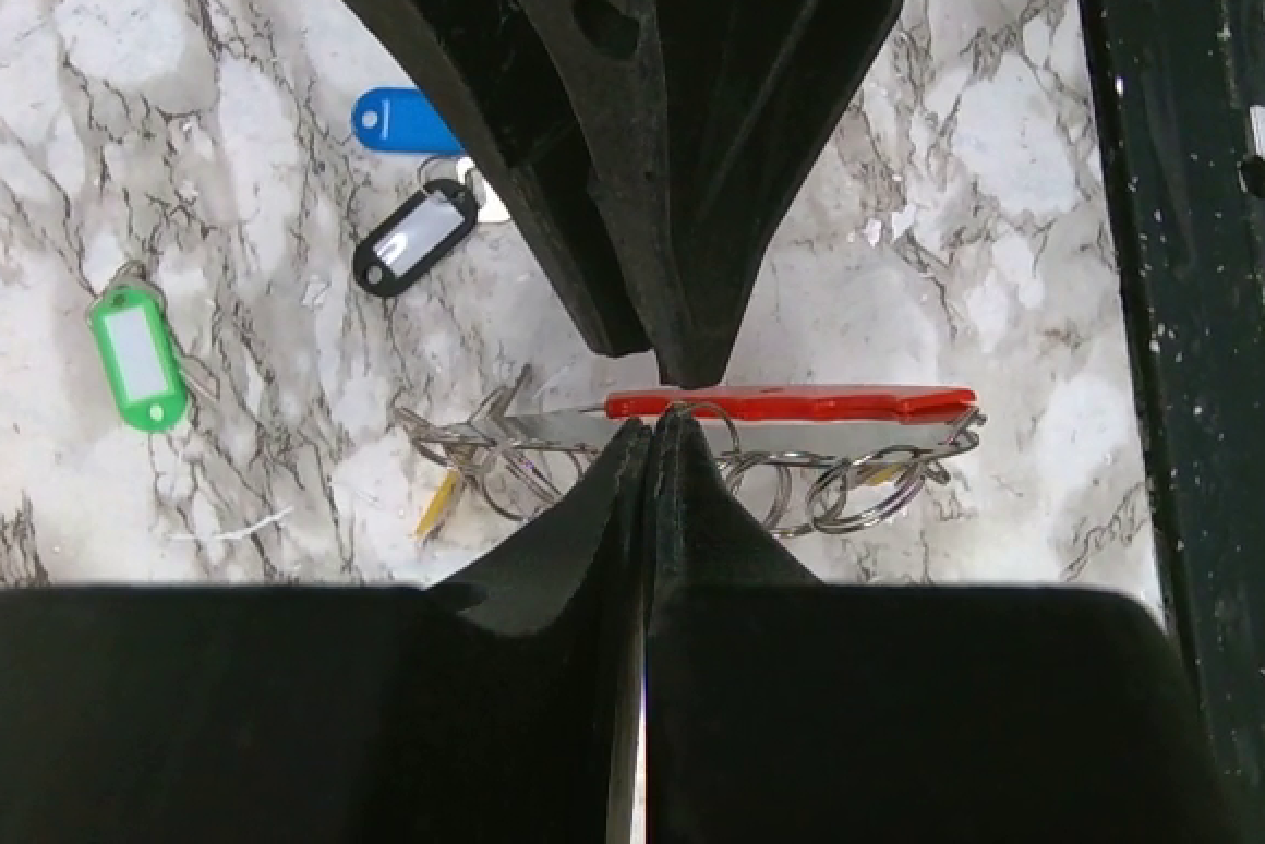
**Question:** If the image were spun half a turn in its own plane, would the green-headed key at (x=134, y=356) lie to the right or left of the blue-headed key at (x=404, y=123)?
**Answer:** right

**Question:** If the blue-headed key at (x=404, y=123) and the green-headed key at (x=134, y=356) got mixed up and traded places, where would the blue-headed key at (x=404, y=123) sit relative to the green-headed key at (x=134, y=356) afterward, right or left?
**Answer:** left

